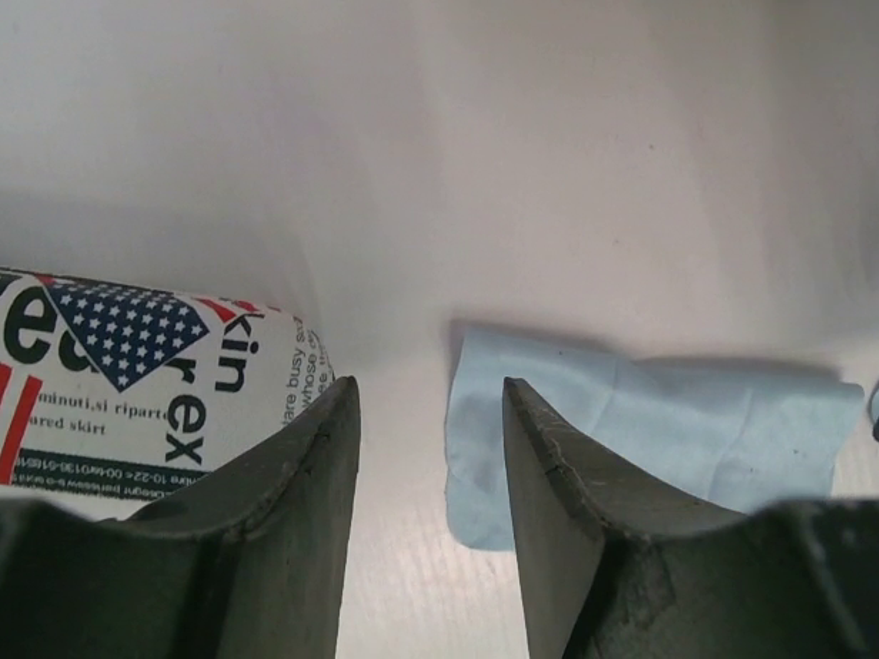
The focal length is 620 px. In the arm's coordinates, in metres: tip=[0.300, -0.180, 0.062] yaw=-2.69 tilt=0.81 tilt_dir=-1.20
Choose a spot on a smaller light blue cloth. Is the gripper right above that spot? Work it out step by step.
Smaller light blue cloth: at (734, 430)
Spot straight below the gripper: (419, 362)
Offset right in the image ≈ 0.109 m
Offset up in the image ≈ -0.025 m
Image right, in the arm's axes = (cos(yaw), sin(yaw)) = (cos(-2.69), sin(-2.69)) = (-0.900, -0.436)
Image up, in the arm's axes = (-sin(yaw), cos(yaw)) = (0.436, -0.900)
Move = offset right * image right + offset up * image up = 0.109 * (-0.900, -0.436) + (-0.025) * (0.436, -0.900) = (-0.109, -0.025) m
New position = tip + move = (0.300, -0.180) + (-0.109, -0.025) = (0.191, -0.205) m
Length of the move = sqrt((-0.109)^2 + (-0.025)^2) = 0.112 m
Lined up (within 0.02 m)? 0.112 >= 0.02, so no
